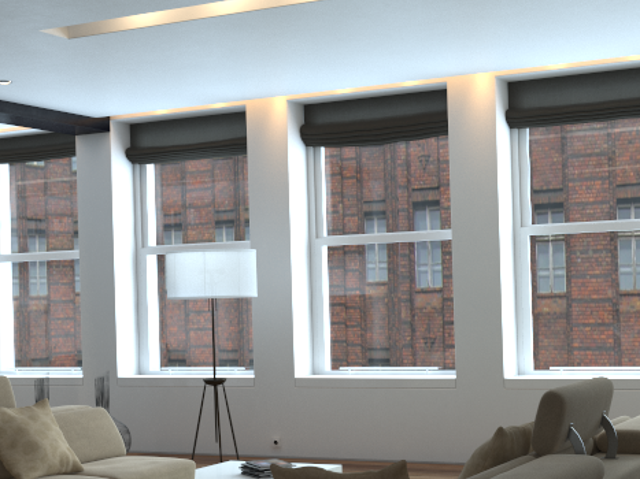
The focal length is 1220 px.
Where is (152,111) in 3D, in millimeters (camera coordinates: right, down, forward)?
(-1476, -1130, 10865)

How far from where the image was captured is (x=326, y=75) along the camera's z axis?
915cm

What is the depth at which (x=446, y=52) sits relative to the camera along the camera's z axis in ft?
27.5

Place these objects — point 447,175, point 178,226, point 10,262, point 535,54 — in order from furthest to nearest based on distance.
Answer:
point 10,262
point 178,226
point 447,175
point 535,54

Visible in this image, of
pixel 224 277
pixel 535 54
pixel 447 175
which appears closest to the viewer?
pixel 535 54

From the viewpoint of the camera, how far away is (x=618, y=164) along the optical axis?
925 cm

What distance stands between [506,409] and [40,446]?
3.91 meters

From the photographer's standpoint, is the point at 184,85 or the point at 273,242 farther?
the point at 273,242

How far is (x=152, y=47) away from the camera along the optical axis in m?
7.99

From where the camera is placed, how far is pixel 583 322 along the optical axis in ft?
30.5

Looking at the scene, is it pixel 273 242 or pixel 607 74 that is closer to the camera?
pixel 607 74

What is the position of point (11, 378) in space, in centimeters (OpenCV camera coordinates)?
(-292, 132, 1156)

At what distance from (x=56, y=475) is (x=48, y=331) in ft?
17.0

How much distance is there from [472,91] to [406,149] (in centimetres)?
90

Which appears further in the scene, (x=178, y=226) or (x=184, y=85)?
(x=178, y=226)

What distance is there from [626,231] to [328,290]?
2.60m

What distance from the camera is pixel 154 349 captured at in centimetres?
1120

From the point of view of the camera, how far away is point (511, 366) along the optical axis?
9.42 metres

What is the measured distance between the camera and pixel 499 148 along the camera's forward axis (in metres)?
9.38

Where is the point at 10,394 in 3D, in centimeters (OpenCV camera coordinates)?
(-178, 90, 701)

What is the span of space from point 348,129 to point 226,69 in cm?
168

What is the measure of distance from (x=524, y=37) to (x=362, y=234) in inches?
110

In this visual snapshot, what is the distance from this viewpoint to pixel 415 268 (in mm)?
9989
